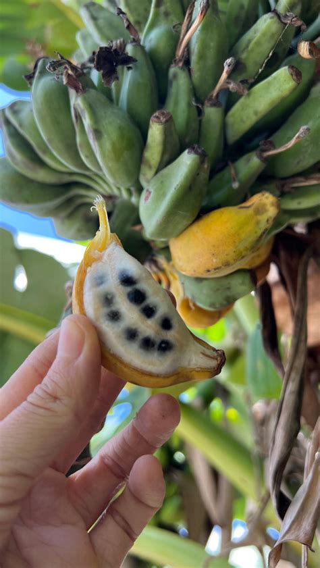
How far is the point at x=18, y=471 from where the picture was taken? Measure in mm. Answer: 371
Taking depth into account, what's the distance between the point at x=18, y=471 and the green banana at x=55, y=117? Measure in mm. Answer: 216
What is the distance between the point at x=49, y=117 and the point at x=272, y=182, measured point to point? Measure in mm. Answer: 144
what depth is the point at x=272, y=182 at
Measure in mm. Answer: 465
